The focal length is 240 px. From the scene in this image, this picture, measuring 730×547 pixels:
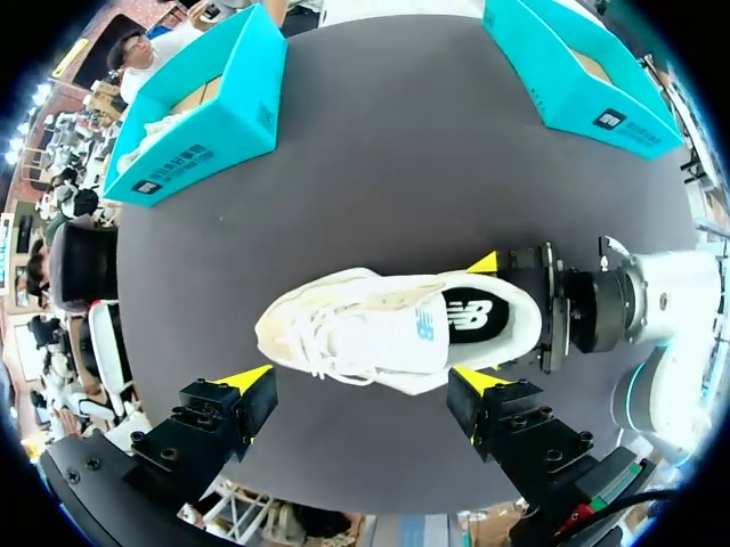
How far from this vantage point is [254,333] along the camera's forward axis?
1.027 ft

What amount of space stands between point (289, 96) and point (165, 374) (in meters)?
0.604

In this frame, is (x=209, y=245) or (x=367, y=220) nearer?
(x=367, y=220)

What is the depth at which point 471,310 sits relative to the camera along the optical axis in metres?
0.222

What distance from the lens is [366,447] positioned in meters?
0.286

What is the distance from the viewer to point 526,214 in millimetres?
243

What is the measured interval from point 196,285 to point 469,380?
0.407 meters

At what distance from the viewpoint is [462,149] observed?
0.840ft

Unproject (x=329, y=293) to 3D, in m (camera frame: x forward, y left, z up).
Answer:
(0.226, 0.032, -0.014)

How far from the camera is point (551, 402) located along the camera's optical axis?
23.4 centimetres

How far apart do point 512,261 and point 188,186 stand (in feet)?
1.692

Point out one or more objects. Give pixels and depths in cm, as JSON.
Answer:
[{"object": "shoe", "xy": [388, 332], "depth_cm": 17.8}]

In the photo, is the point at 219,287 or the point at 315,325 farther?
the point at 219,287

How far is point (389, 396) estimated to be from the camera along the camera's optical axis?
0.279 meters

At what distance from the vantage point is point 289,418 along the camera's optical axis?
308mm

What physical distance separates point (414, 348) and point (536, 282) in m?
0.195

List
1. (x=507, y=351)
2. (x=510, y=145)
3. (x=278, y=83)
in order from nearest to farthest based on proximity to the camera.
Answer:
1. (x=507, y=351)
2. (x=510, y=145)
3. (x=278, y=83)

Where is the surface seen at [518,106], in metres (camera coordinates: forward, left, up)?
(0.234, -0.233, 0.259)
